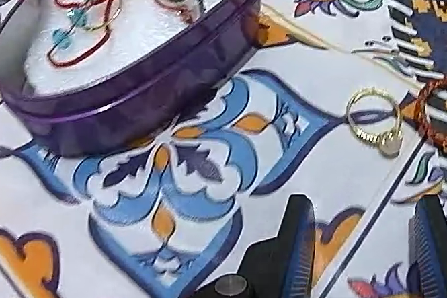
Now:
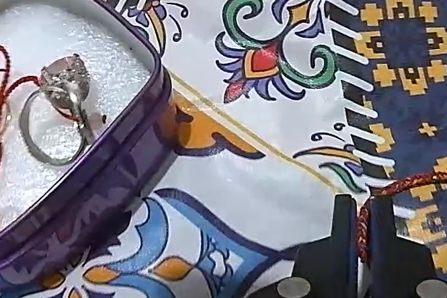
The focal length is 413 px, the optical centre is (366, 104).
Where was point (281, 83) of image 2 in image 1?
[340, 5]
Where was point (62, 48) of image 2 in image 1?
out of view
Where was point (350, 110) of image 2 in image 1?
[395, 28]
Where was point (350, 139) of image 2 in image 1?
[396, 47]
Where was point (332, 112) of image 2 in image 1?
[381, 28]
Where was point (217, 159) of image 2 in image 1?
[291, 49]
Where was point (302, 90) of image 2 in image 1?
[356, 11]
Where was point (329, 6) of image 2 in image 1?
out of view
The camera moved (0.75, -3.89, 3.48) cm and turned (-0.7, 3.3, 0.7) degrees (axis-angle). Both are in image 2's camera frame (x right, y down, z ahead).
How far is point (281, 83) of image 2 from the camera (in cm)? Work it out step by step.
Same point in image 1: (340, 5)
Lens distortion: small
Corrected for the turn = (340, 5) rotated by (0.7, -3.3, -0.7) degrees = (315, 0)
Parallax in y = 0 - 83 = -83 px
Pixels from centre = 0 - 104 = -104 px
Depth = (focal length * move down - pixels from centre * move ahead) / parallax = (413 * (-3.89) - (-104) * 3.48) / (-83) = (-1606.57 - (-361.92)) / (-83) = -1244.65 / (-83) = 15.0 cm
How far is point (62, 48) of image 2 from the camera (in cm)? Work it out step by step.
Same point in image 1: out of view, so can't triangulate
Estimated depth ~ 10.0 cm
